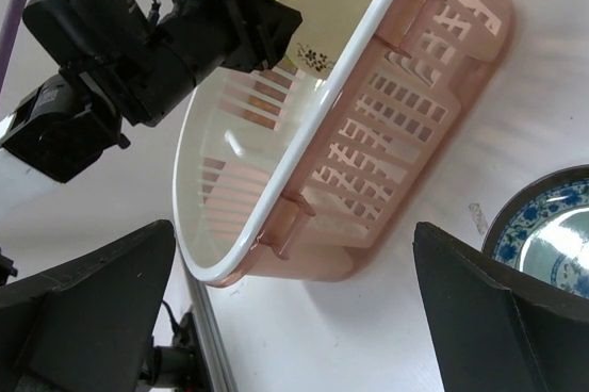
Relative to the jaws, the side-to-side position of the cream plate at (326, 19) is 2.4 centimeters right.
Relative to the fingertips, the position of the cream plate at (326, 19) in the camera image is higher.
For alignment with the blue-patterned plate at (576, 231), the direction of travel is right.
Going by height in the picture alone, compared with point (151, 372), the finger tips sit higher.
